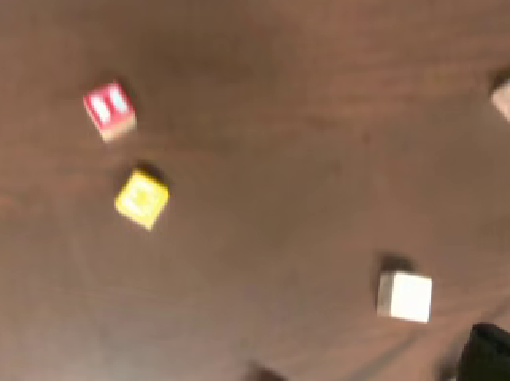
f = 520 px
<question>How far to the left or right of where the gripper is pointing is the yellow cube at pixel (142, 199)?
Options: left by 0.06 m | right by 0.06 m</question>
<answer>left by 0.06 m</answer>
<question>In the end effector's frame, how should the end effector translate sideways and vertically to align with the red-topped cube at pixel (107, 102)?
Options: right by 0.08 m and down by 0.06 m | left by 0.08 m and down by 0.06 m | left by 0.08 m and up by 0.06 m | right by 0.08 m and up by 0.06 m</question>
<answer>left by 0.08 m and down by 0.06 m</answer>
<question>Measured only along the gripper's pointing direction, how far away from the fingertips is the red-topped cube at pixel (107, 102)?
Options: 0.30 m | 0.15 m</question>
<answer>0.30 m</answer>
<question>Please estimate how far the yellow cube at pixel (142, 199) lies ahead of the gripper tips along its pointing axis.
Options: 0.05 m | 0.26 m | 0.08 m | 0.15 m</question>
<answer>0.26 m</answer>
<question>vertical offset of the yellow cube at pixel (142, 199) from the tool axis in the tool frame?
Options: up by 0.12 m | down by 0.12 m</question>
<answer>down by 0.12 m</answer>
